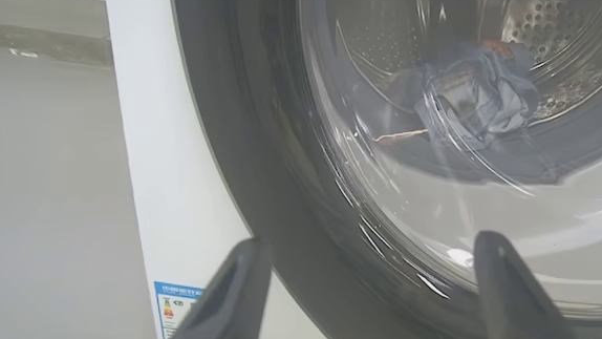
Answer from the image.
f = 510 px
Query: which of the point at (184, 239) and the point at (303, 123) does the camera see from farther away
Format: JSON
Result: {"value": "point at (184, 239)"}
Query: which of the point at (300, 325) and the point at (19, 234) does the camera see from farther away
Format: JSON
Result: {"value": "point at (19, 234)"}
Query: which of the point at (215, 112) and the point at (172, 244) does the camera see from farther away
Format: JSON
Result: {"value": "point at (172, 244)"}
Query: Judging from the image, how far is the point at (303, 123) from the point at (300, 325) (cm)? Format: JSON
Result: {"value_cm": 26.2}
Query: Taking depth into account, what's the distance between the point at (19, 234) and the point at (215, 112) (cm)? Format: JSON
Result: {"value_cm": 56.0}
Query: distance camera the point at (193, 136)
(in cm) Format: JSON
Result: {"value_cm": 45.6}
